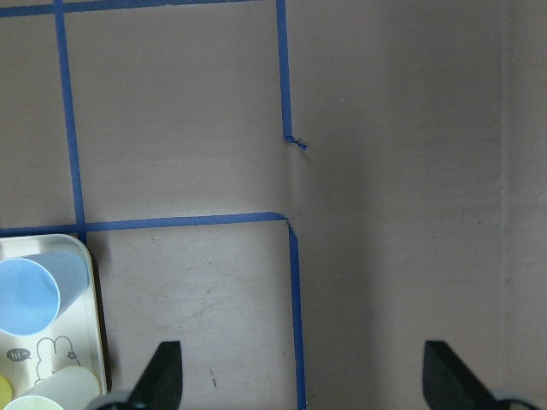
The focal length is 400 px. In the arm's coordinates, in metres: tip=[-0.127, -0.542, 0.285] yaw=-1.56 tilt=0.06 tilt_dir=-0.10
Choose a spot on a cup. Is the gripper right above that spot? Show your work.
Cup: pixel (40, 284)
Going straight down, the gripper lands at: (287, 244)
Gap right in the image ≈ -0.279 m
Gap up in the image ≈ -0.040 m
Image right, in the arm's axes = (cos(yaw), sin(yaw)) = (cos(-1.56), sin(-1.56)) = (0.011, -1.000)
Image up, in the arm's axes = (-sin(yaw), cos(yaw)) = (1.000, 0.011)
Move = gap right · image right + gap up · image up = -0.279 · (0.011, -1.000) + (-0.040) · (1.000, 0.011) = (-0.043, 0.279) m
New position = tip + move = (-0.127, -0.542) + (-0.043, 0.279) = (-0.170, -0.263) m
Length of the move = √((-0.043)² + 0.279²) = 0.282 m
Lined up (within 0.02 m)? 0.282 ≥ 0.02, so no
